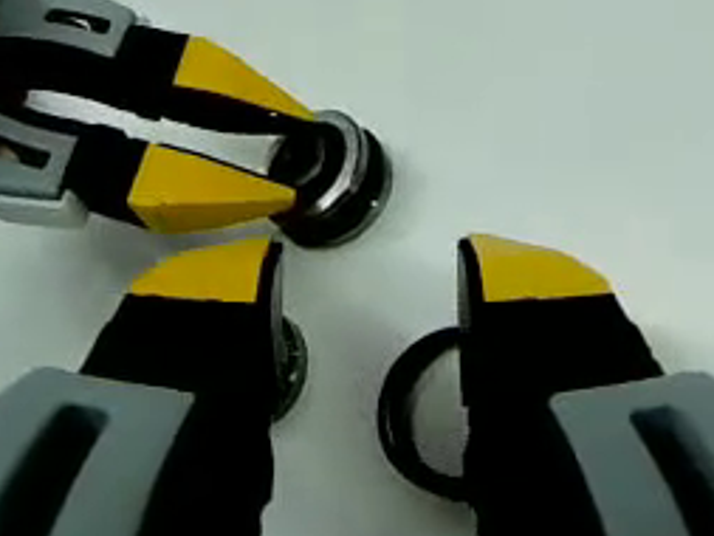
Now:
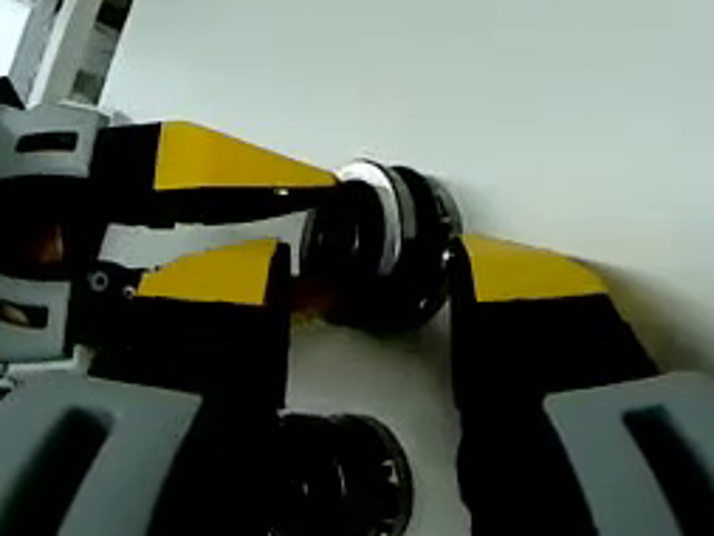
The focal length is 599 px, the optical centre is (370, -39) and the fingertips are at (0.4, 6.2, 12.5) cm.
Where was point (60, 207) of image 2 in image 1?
[73, 76]
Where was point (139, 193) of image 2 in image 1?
[156, 83]
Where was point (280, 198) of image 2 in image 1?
[268, 119]
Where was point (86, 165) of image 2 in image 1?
[113, 48]
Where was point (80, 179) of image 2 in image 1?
[103, 57]
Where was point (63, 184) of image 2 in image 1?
[85, 57]
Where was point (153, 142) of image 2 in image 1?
[179, 48]
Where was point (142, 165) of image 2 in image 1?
[165, 62]
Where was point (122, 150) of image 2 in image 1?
[146, 47]
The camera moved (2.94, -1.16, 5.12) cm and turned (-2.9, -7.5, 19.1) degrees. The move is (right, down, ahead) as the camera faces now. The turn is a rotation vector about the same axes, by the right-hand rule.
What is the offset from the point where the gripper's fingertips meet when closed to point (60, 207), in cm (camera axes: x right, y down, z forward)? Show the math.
Match in image 1: (73, 76)
Lens distortion: too large to triangulate
Depth ≈ 14.5 cm
Right of the camera ≈ -8.9 cm
Down from the camera ≈ 7.1 cm
Offset = (right, down, depth) − fingertips = (-8.9, 7.1, 14.5) − (0.4, 6.2, 12.5) = (-9.3, 0.9, 2.0) cm
Between the fingers? no
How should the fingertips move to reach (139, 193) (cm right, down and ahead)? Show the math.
Match in image 1: (156, 83)
Lens distortion: too large to triangulate
Depth ≈ 13.5 cm
Right of the camera ≈ -5.8 cm
Down from the camera ≈ 5.8 cm
Offset = (right, down, depth) − fingertips = (-5.8, 5.8, 13.5) − (0.4, 6.2, 12.5) = (-6.2, -0.4, 1.0) cm
Between the fingers? no
